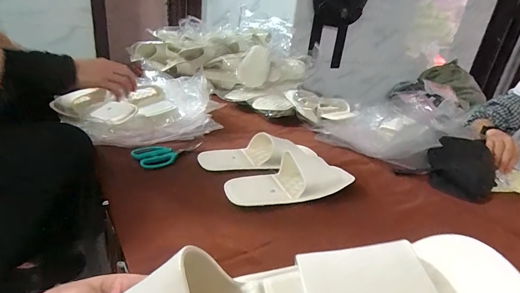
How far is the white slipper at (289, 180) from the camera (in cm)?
60.6
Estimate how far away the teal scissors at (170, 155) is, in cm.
69.5
